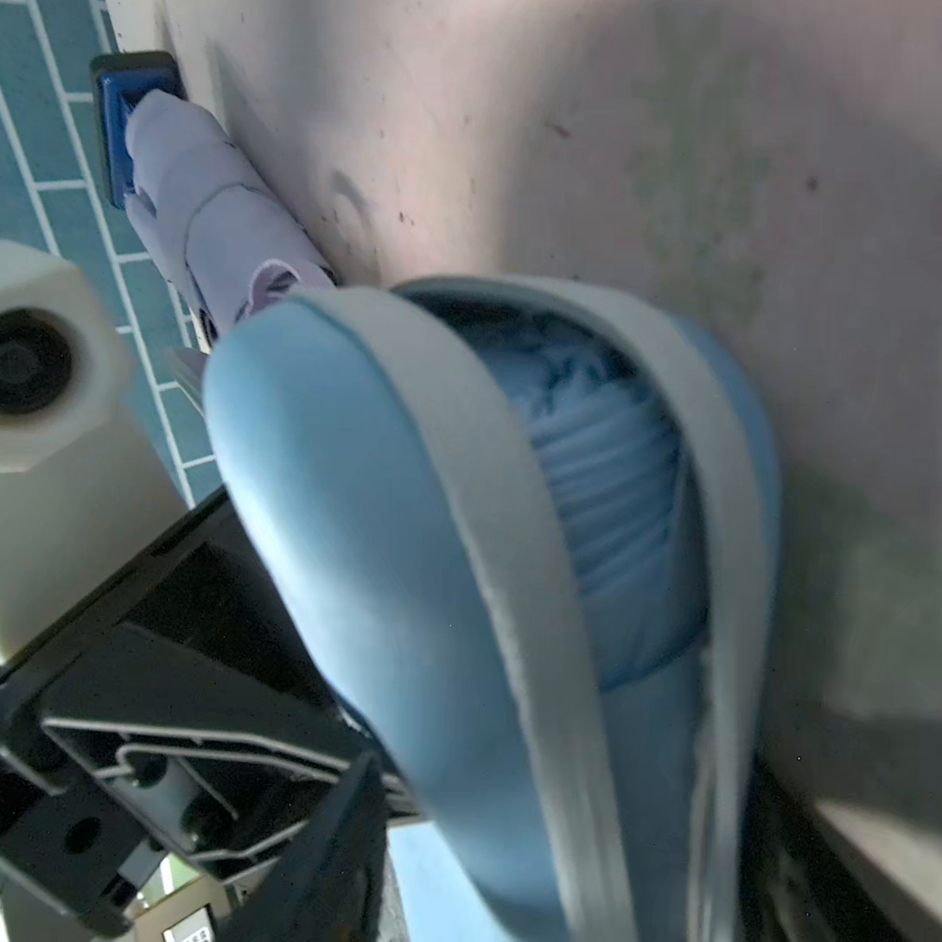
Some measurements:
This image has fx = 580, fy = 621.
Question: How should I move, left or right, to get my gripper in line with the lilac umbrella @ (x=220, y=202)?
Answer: Left.

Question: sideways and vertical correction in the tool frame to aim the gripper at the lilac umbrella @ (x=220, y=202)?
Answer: Left by 10.6 cm / up by 6.8 cm.

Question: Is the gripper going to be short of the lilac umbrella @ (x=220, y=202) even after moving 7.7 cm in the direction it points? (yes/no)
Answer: Yes.

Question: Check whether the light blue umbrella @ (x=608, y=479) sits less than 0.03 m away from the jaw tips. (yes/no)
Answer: No.

